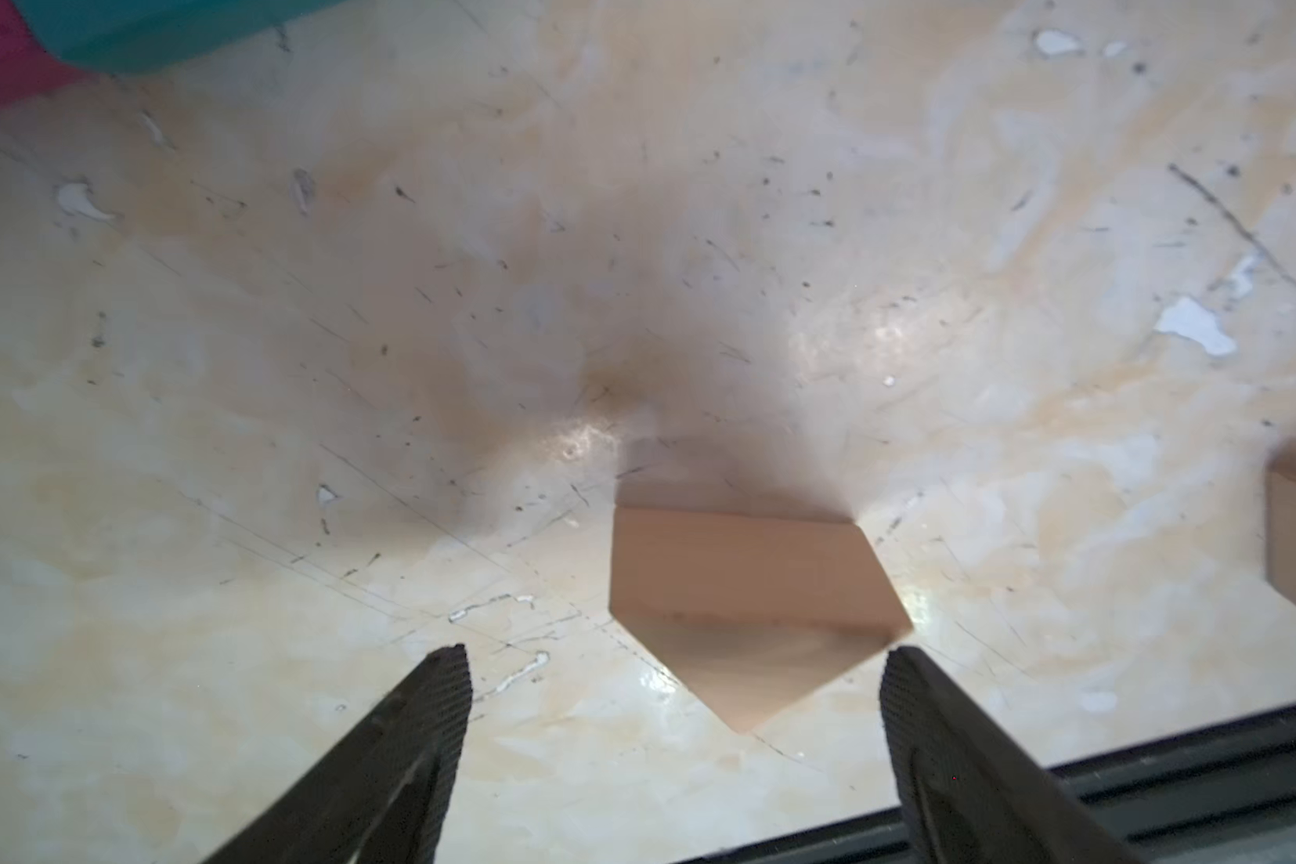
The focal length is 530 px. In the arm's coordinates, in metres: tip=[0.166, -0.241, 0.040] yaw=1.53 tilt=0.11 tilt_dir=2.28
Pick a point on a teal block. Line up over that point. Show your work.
Teal block: pixel (128, 3)
Where the gripper would land: (668, 661)
Offset right in the picture ~ -0.067 m
Offset up in the picture ~ 0.099 m
Picture right, in the arm's axes = (cos(yaw), sin(yaw)) = (cos(1.53), sin(1.53)) = (0.041, 0.999)
Picture up, in the arm's axes = (-sin(yaw), cos(yaw)) = (-0.999, 0.041)
Move = offset right * picture right + offset up * picture up = -0.067 * (0.041, 0.999) + 0.099 * (-0.999, 0.041) = (-0.102, -0.063) m
New position = tip + move = (0.166, -0.241) + (-0.102, -0.063) = (0.064, -0.304) m
Length of the move = sqrt((-0.102)**2 + (-0.063)**2) = 0.120 m
Lined up before moving (within 0.02 m)? 0.120 >= 0.02, so no
